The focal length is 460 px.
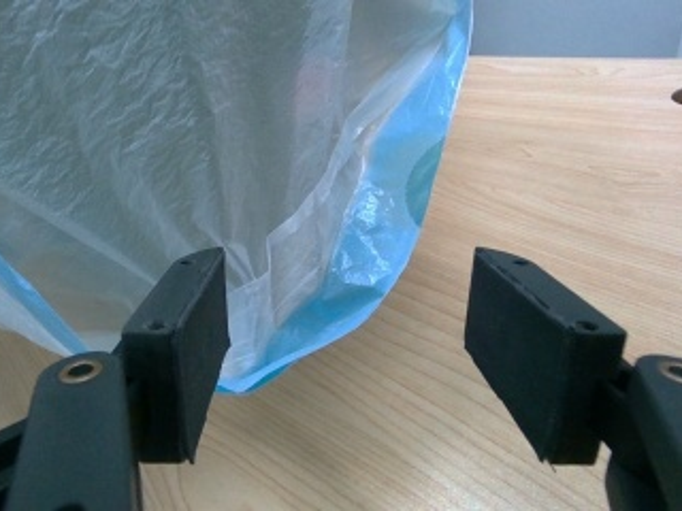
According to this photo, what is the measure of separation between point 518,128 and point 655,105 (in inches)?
3.82

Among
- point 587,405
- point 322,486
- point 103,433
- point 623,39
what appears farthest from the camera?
point 623,39

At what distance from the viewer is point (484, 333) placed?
0.314 ft

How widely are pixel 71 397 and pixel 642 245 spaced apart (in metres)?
0.251

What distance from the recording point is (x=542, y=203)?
0.903 feet

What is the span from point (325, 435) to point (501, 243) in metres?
0.140

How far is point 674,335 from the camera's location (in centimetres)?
18.7

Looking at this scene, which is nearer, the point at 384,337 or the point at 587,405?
the point at 587,405

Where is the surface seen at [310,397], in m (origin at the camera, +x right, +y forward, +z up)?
(-0.013, 0.190, -0.058)

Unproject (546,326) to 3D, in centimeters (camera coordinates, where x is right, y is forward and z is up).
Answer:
(3.3, 7.6, -1.1)

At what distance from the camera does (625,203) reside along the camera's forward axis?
0.860ft

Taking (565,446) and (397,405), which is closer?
(565,446)

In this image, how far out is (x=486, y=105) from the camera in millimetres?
412

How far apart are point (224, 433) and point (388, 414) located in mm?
65

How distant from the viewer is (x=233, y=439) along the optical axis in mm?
179

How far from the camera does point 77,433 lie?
5.3cm

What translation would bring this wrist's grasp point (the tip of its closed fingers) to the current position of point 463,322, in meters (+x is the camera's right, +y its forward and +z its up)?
(0.054, 0.099, -0.024)

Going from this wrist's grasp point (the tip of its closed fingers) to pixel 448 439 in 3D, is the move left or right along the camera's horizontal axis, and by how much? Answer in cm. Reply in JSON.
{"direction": "right", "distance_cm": 3.7}

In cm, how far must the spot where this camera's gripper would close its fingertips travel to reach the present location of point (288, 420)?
9.3

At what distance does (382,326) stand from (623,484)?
0.150 meters

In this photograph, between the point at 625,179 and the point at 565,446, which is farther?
the point at 625,179

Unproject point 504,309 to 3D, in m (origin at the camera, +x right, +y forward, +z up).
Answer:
(0.030, 0.088, -0.010)

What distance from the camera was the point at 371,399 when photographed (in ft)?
0.605

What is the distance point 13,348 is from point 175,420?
0.785ft

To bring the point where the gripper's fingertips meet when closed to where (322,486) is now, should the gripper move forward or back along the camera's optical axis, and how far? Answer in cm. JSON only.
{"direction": "forward", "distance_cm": 4.6}

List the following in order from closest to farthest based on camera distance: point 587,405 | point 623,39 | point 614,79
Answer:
point 587,405
point 614,79
point 623,39

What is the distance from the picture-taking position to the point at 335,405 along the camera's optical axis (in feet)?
0.605
